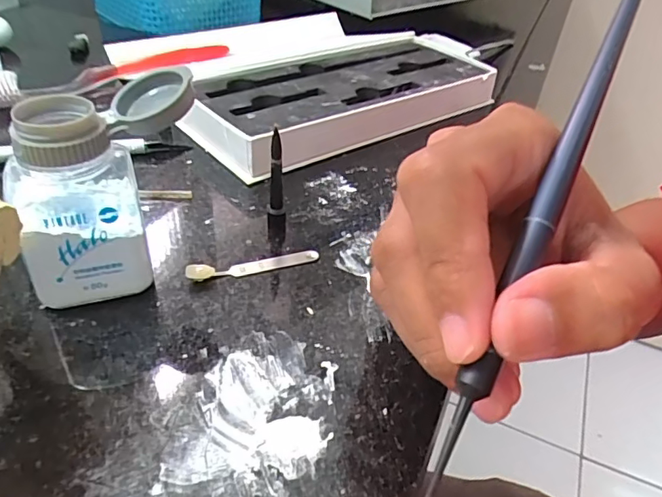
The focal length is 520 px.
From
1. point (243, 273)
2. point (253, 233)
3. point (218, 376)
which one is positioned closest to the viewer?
point (218, 376)

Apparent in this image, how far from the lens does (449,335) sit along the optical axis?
4.73 inches

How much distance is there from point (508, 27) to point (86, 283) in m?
0.75

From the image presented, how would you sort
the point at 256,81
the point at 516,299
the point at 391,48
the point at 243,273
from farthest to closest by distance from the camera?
the point at 391,48 > the point at 256,81 > the point at 243,273 > the point at 516,299

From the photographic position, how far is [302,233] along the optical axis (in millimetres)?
241

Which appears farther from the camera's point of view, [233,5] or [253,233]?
[233,5]

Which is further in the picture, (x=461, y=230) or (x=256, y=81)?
(x=256, y=81)

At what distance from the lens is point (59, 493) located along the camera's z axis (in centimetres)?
14.1

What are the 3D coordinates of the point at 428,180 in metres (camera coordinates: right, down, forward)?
(0.023, -0.016, 0.119)

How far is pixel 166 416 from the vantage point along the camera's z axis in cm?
16.1

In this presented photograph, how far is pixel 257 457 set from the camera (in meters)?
0.15

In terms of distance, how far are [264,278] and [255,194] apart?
0.209ft

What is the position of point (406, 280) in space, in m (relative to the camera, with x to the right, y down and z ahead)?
(0.019, 0.008, 0.134)

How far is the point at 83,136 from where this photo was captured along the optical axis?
163 millimetres

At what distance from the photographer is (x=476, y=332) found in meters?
0.12

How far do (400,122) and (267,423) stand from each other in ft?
0.72

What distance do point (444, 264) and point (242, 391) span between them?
0.09 metres

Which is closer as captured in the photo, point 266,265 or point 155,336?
point 155,336

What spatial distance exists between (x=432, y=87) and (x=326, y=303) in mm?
196

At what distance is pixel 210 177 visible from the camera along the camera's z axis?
273mm

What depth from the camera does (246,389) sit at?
0.565 ft

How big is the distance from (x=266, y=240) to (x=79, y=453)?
115 millimetres

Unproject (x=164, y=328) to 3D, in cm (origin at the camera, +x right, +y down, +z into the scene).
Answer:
(-6.1, 2.9, 18.9)
